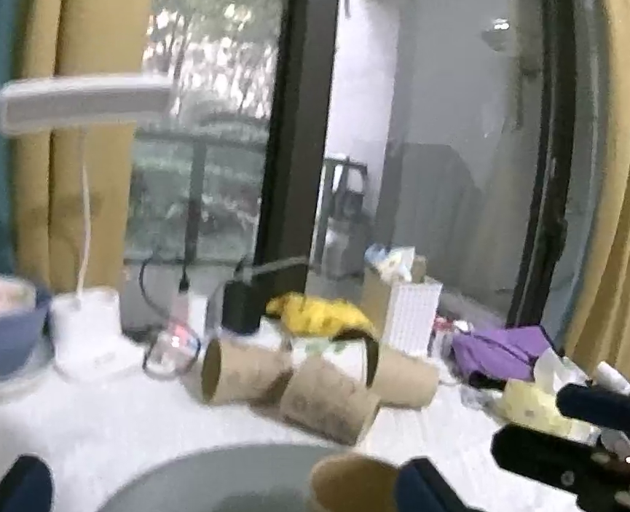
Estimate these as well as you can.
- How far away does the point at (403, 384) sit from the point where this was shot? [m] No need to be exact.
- 0.49 m.
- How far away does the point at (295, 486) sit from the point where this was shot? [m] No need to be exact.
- 0.33 m.
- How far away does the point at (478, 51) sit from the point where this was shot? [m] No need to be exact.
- 0.96 m.
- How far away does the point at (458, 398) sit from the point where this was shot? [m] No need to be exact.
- 0.56 m.
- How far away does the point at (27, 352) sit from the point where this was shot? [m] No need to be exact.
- 0.39 m.
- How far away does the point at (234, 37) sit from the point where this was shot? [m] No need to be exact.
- 0.66 m.
